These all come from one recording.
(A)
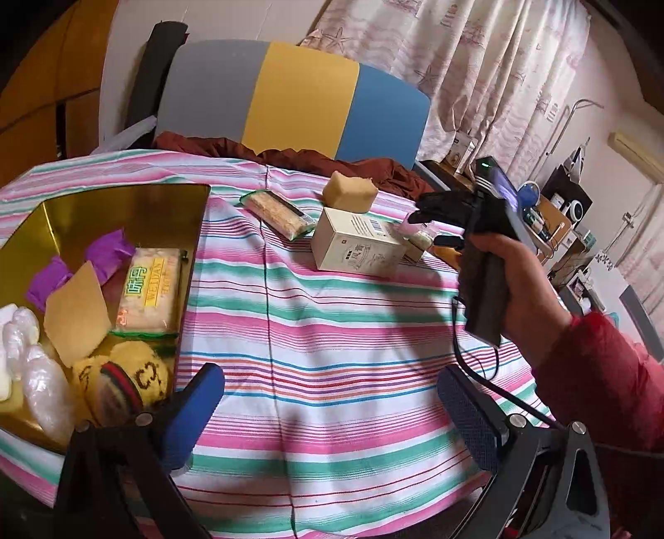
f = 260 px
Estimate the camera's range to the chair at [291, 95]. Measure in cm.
Around 74.4 cm
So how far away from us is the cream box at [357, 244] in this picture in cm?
Around 26.6 cm
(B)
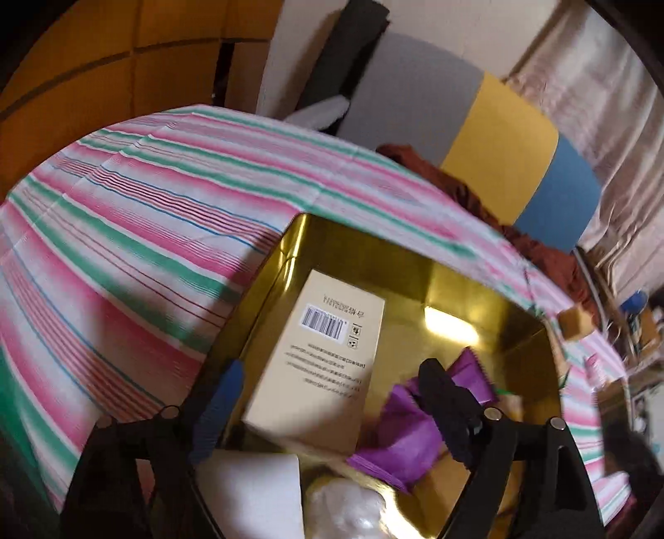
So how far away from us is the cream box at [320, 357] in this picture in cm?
Around 12.1 cm
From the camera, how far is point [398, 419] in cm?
Around 13.0 cm
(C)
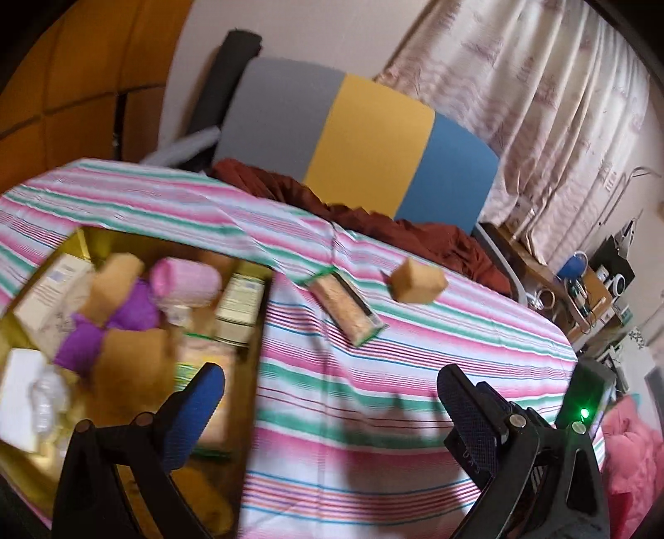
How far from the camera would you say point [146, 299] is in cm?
Around 19.6 cm
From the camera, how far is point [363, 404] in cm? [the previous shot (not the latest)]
Around 11.2 cm
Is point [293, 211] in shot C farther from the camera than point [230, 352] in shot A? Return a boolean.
True
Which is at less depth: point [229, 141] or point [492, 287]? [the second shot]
Point [492, 287]
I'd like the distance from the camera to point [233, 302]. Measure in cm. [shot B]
Around 18.3 cm
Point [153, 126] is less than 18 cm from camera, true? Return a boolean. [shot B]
False
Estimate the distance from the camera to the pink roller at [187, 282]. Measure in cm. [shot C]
Around 20.4 cm
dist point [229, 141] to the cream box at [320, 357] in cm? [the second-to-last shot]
Around 35.7 cm
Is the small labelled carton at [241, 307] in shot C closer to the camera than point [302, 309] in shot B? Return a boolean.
False
